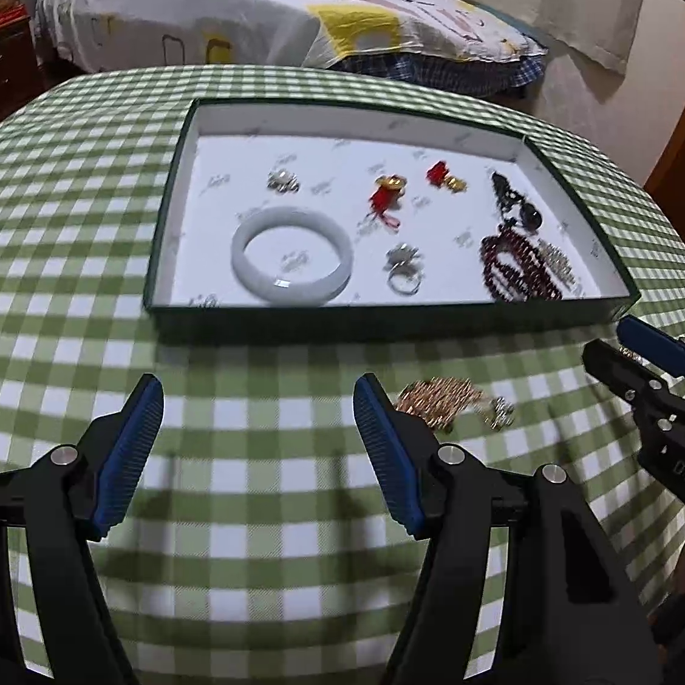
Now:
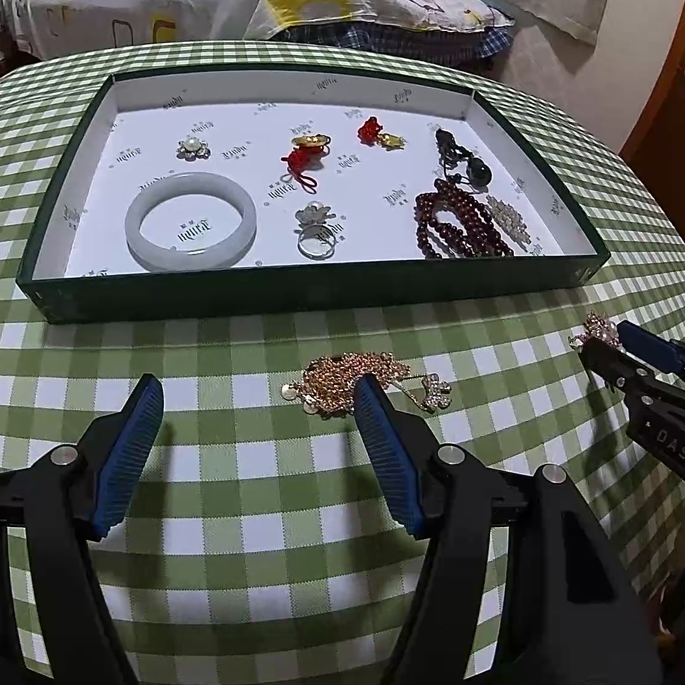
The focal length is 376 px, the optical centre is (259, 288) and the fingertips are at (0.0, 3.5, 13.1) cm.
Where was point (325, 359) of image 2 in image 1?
[418, 383]
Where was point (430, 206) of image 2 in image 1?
[494, 248]
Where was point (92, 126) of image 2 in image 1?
[184, 150]
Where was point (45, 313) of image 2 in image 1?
[160, 334]
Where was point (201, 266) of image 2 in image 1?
[311, 298]
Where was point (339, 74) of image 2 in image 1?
[408, 116]
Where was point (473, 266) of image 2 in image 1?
[528, 304]
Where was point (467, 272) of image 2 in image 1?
[524, 309]
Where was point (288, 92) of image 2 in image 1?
[361, 130]
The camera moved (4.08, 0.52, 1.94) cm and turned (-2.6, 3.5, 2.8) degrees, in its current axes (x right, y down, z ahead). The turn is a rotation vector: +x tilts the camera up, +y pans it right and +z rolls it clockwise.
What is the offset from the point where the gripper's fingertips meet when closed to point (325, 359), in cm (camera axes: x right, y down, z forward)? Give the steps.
Same point in image 1: (418, 383)
Lens distortion: too large to triangulate
Depth ≈ 15.3 cm
Right of the camera = (x − centre x) × depth ÷ focal length = (325 − 259) × 15.3 ÷ 376 = 2.7 cm
Down from the camera = (y − centre y) × depth ÷ focal length = (359 − 288) × 15.3 ÷ 376 = 2.9 cm
Offset = (right, down, depth) − fingertips = (2.7, 2.9, 15.3) − (0.0, 3.5, 13.1) = (2.7, -0.6, 2.2) cm
Between the fingers? no
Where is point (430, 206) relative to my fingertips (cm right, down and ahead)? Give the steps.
Same point in image 1: (494, 248)
Lens distortion: too large to triangulate
Depth ≈ 20.8 cm
Right of the camera ≈ 10.4 cm
Down from the camera ≈ -5.0 cm
Offset = (right, down, depth) − fingertips = (10.4, -5.0, 20.8) − (0.0, 3.5, 13.1) = (10.4, -8.5, 7.7) cm
Between the fingers? no
